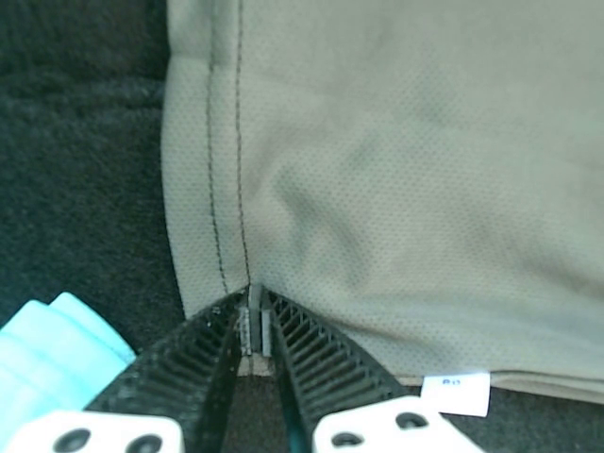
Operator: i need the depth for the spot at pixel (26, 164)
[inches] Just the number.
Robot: 5.4
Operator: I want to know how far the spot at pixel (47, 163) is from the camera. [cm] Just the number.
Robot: 13.6
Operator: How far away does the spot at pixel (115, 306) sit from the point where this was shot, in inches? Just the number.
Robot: 5.5
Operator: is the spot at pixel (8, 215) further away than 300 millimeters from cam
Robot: No.
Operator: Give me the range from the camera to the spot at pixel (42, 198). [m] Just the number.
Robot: 0.137
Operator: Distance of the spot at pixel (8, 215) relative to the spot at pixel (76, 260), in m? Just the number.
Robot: 0.027
